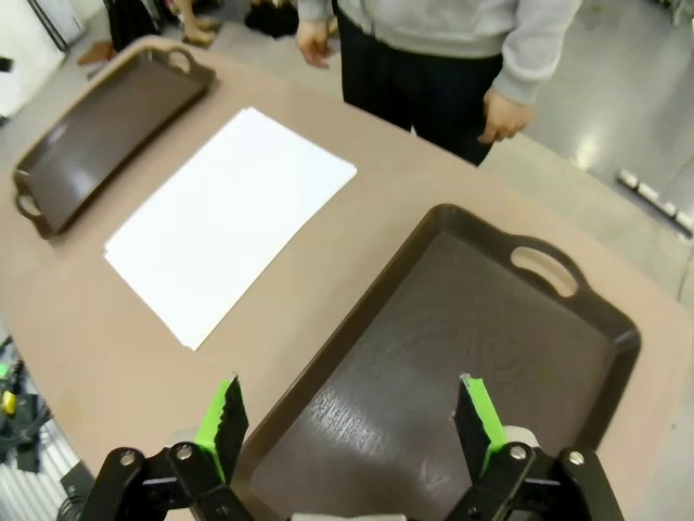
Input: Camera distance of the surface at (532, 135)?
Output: around 160.5 centimetres
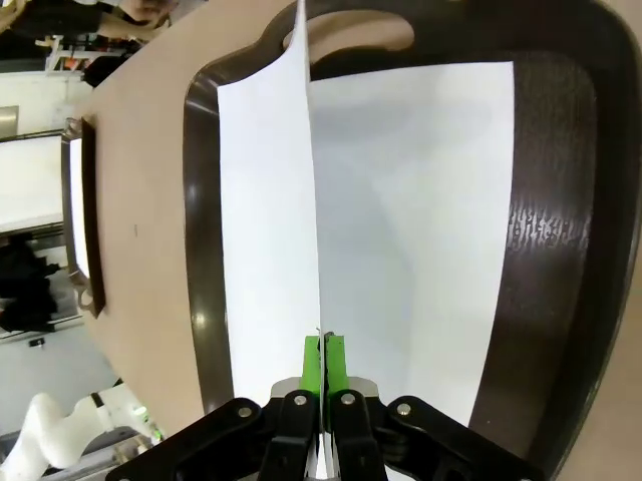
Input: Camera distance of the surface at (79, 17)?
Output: around 144.3 centimetres
